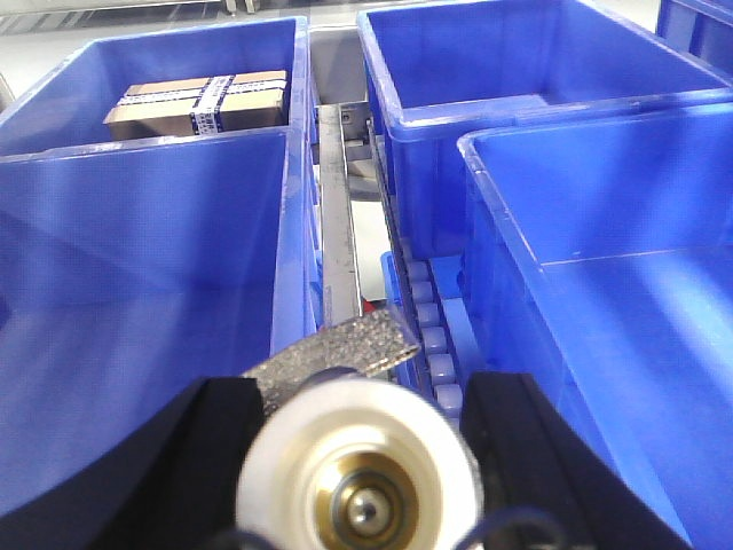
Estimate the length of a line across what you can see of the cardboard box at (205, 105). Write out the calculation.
Actual size ≈ 23.9 cm
Opposite edges: (107, 116), (281, 97)
Apparent size = sqrt((281 - 107)^2 + (116 - 97)^2) = 175 px
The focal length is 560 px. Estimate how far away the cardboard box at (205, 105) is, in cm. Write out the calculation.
Depth = focal length * actual size / apparent size = 560 * 23.9 / 175 = 76.5 cm
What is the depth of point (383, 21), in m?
0.899
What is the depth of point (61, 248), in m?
0.543
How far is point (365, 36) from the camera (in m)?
0.756
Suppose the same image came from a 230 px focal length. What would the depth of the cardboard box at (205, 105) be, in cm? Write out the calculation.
Depth = focal length * actual size / apparent size = 230 * 23.9 / 175 = 31.4 cm
